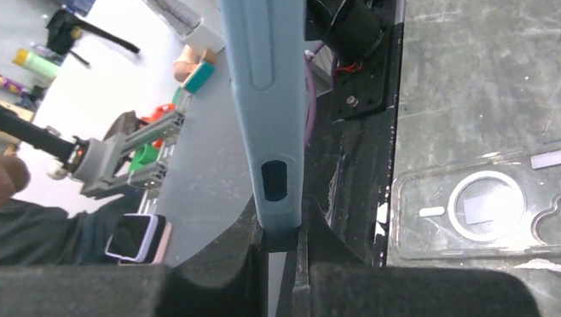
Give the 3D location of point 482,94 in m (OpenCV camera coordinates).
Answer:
(0.174, -0.055, 0.306)

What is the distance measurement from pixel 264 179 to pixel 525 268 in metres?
0.230

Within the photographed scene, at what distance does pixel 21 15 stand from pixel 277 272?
9.163ft

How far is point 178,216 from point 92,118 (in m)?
2.091

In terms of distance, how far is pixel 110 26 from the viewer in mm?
2527

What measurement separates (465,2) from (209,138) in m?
0.452

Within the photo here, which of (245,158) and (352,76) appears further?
(245,158)

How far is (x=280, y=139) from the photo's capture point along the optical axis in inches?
2.95

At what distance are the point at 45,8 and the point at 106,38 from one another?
0.443 meters

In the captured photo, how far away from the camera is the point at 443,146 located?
0.313 m

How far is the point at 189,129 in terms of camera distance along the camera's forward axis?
2.447ft

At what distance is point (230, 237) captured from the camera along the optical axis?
0.099 m

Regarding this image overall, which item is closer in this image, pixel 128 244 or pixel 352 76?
pixel 352 76

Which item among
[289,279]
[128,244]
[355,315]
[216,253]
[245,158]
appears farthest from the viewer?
[128,244]

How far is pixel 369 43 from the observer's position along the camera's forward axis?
0.407 metres

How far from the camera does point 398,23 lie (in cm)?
42.3

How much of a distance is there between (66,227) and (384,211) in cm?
100.5

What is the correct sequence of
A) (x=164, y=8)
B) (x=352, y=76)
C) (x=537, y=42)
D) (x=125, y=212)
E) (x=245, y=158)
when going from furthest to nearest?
1. (x=125, y=212)
2. (x=164, y=8)
3. (x=245, y=158)
4. (x=352, y=76)
5. (x=537, y=42)

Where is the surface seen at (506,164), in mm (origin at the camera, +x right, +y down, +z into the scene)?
(170, 5, 268)

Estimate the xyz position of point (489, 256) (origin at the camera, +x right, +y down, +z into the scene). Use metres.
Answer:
(0.147, 0.069, 0.251)

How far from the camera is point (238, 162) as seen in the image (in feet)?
1.815

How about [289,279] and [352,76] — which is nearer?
[289,279]

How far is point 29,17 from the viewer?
2.437 m
